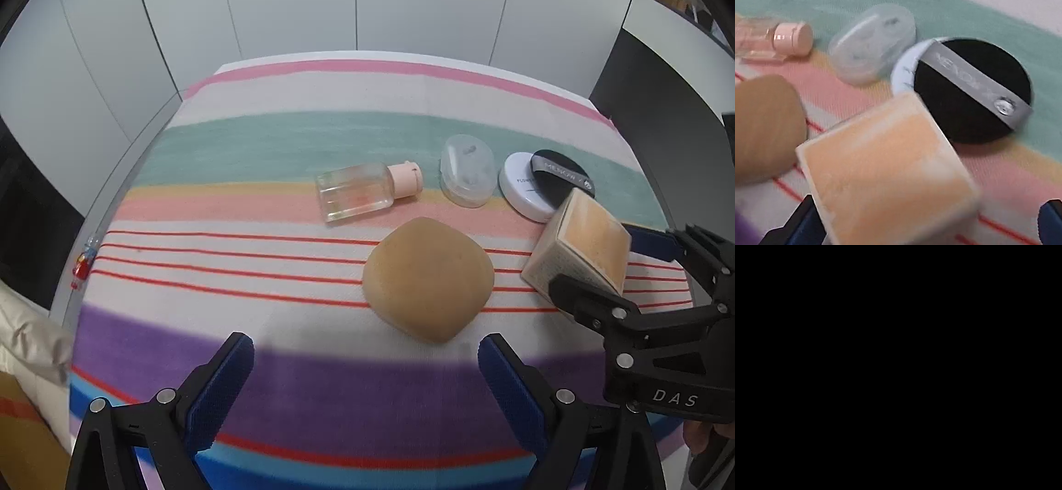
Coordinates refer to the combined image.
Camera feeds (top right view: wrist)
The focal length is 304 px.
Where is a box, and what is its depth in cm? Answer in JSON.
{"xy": [890, 193], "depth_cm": 9.9}
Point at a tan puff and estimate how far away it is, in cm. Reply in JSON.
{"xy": [756, 134], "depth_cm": 14.6}
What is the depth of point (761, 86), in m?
0.162
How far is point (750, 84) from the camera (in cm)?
16.2
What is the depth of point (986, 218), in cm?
13.9
